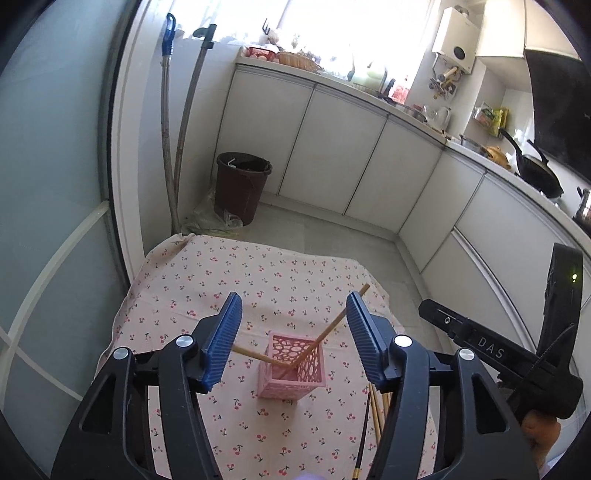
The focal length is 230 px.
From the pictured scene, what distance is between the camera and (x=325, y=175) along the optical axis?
118.2cm

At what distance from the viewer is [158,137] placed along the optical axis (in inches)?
19.74

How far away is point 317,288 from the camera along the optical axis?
20.70 inches

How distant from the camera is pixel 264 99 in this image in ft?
3.11

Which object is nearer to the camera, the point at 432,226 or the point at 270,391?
the point at 270,391

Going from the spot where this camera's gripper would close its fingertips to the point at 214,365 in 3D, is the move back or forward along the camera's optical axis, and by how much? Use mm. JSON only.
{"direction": "back", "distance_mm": 59}

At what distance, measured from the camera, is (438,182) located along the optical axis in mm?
1069

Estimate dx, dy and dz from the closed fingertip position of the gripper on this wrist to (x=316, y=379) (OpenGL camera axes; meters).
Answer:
(0.028, -0.156, -0.143)

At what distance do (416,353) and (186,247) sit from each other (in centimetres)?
53.8

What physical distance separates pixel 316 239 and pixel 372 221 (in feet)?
1.36

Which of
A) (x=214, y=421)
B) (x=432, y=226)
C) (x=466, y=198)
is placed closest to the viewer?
(x=214, y=421)

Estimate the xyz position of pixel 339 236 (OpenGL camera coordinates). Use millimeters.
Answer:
(251, 28, -1304)

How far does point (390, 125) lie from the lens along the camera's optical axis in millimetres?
1000

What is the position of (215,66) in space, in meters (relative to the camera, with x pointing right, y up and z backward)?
(-0.310, 0.672, -0.643)

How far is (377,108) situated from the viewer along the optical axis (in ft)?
3.12

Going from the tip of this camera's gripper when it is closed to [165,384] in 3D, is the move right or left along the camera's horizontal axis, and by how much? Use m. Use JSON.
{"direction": "left", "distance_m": 0.041}

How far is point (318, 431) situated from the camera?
26.6 centimetres

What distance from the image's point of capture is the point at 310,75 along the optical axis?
866 mm

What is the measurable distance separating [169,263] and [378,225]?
4.022 feet

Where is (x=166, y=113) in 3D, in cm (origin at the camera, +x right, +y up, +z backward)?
(-28.6, 28.2, -38.8)

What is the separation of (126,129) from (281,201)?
3.507 ft

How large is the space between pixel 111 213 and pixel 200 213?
71.8 centimetres

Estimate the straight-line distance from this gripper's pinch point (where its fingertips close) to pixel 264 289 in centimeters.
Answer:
35.5

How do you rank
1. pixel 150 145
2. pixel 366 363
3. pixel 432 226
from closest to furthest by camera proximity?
pixel 366 363 → pixel 150 145 → pixel 432 226

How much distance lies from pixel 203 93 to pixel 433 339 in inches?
55.92

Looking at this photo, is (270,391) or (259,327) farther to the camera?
(259,327)
